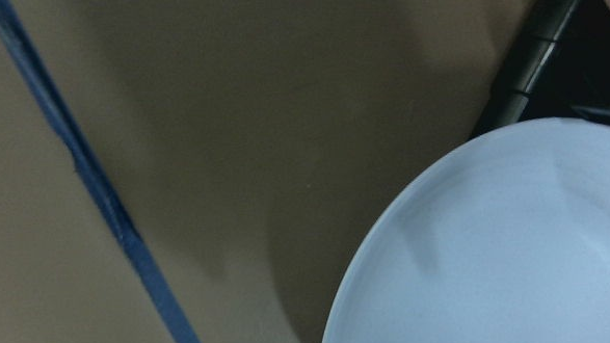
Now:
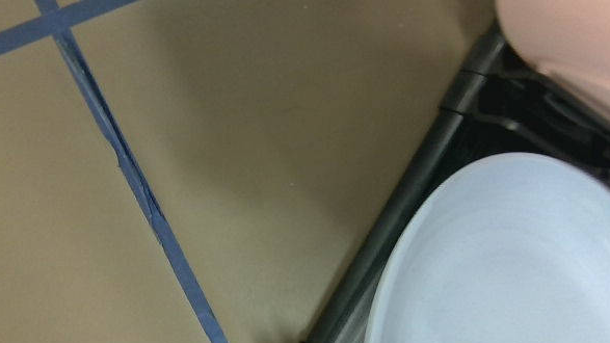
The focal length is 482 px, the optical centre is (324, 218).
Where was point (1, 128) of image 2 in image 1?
out of view
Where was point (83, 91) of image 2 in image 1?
[22, 70]
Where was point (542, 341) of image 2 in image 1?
out of view
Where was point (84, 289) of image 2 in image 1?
[36, 338]
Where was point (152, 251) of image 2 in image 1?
[125, 283]
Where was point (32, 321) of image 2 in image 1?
out of view
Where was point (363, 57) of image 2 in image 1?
[397, 19]
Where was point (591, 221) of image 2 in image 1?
out of view
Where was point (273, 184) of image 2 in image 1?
[284, 189]
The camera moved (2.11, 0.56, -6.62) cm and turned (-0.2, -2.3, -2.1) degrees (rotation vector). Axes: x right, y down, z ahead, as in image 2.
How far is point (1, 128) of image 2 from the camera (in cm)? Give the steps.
In image 1: out of view, so can't triangulate
Estimated depth ≈ 25.4 cm
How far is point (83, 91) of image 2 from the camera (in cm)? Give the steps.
In image 1: (22, 70)
Lens distortion: small
Without the rotation = (22, 70) rotated by (0.2, 2.3, 2.1) degrees = (53, 61)
Disparity in x = 53 - 83 = -30 px
Pixels from centre = 53 - 324 = -271 px
Depth = (focal length · move right - pixels from centre · move ahead) / disparity = (482 · 2.11 - (-271) · (-6.62)) / (-30) = (1017.02 - 1794.02) / (-30) = -777 / (-30) = 25.9 cm
